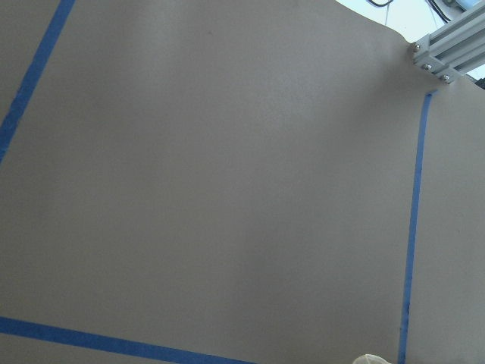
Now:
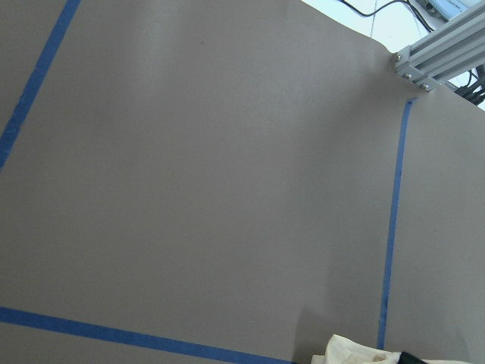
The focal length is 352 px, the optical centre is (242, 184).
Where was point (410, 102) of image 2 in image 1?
[429, 95]
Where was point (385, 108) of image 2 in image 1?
[403, 101]
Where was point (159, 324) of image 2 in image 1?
[167, 333]
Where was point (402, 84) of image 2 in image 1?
[421, 76]
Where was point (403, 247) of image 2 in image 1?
[424, 248]
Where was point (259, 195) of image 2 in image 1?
[272, 194]
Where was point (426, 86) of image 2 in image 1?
[446, 78]
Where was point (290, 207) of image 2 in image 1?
[305, 207]
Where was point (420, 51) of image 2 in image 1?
[441, 41]
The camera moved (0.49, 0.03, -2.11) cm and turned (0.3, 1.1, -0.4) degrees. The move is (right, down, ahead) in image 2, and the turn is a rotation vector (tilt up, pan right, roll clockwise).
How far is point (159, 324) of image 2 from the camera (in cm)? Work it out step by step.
Match in image 1: (167, 333)
Lens distortion: small
Without the rotation = (167, 333) rotated by (-0.3, -1.1, 0.4) degrees = (159, 335)
Parallax in y = 335 − 324 = 11 px
Pixels from centre = 335 − 184 = 151 px
Depth = (focal length × move down − pixels from centre × move ahead) ÷ parallax = (352 × 0.03 − 151 × (-2.11)) ÷ 11 = (10.56 − (-318.61)) ÷ 11 = 329.17 ÷ 11 = 29.9 cm
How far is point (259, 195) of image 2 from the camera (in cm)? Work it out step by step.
Match in image 1: (272, 194)
Lens distortion: small
Without the rotation = (272, 194) rotated by (-0.3, -1.1, 0.4) degrees = (265, 196)
Parallax in x = 265 − 259 = 6 px, too small to triangulate
Depth by eye ≈ 35.6 cm
